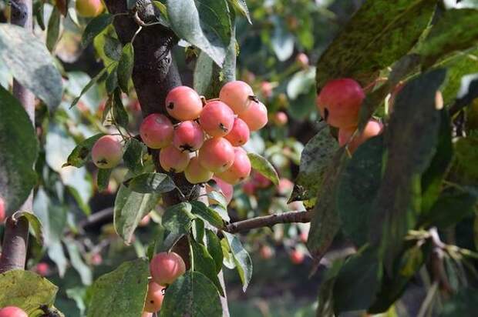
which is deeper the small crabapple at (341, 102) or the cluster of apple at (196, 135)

the cluster of apple

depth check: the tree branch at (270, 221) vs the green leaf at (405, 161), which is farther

the tree branch

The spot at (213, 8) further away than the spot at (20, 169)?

yep

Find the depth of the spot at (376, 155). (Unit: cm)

around 57.5 cm

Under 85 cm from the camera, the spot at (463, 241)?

yep

